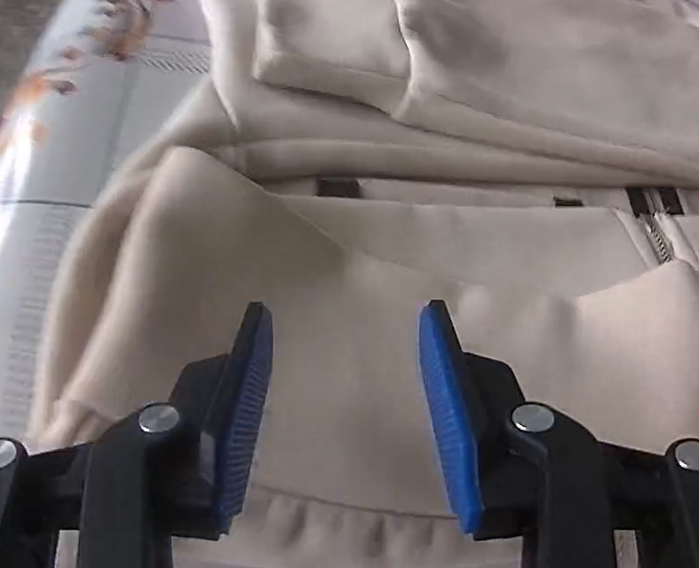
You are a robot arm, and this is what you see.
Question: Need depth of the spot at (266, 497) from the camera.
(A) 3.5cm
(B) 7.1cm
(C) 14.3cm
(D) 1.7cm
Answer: (C) 14.3cm

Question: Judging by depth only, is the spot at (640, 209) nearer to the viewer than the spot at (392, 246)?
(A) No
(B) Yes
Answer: (A) No

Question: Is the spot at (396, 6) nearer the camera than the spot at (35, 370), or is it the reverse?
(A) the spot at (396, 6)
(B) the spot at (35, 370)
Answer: (B) the spot at (35, 370)

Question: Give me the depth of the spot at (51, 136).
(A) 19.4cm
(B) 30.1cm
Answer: (A) 19.4cm

